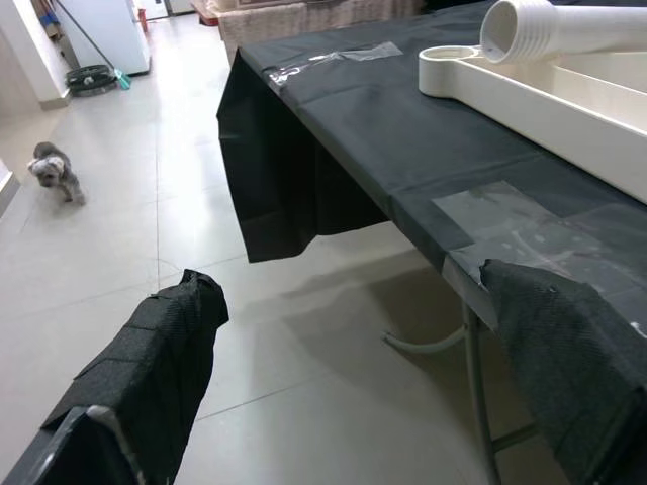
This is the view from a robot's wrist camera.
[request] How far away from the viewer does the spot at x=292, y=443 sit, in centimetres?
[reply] That's 84.3 cm.
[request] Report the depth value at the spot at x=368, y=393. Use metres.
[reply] It's about 0.915 m away.
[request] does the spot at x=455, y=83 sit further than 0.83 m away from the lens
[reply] no
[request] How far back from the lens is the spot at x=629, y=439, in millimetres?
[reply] Close to 63 mm.
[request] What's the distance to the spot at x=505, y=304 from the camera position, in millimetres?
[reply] 93 mm or so.
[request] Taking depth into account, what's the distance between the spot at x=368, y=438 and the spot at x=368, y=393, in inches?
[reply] My estimate is 4.0 in.
